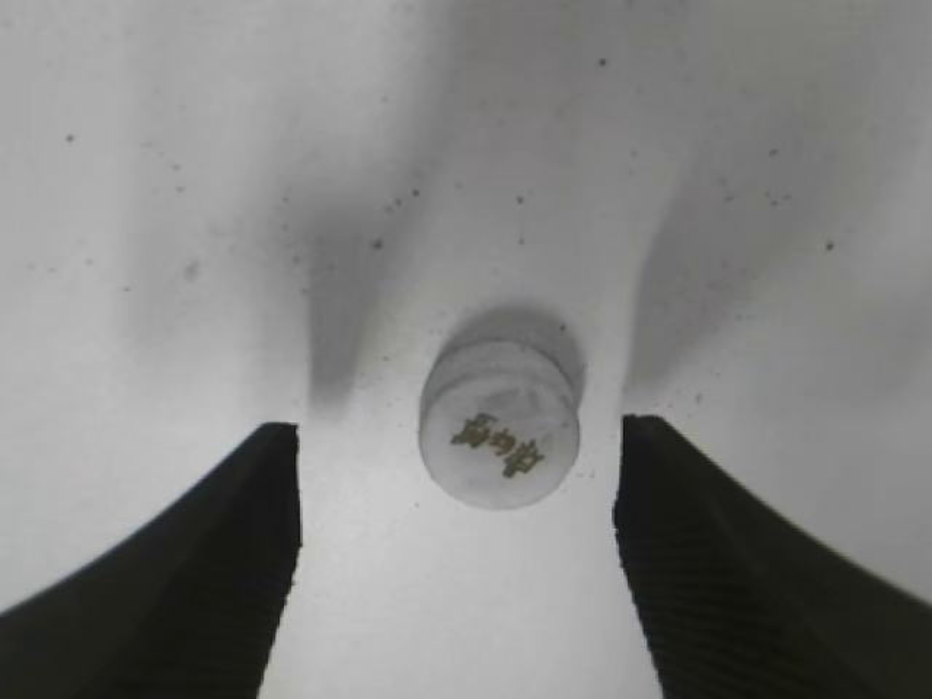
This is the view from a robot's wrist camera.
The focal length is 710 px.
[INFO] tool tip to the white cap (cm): 1
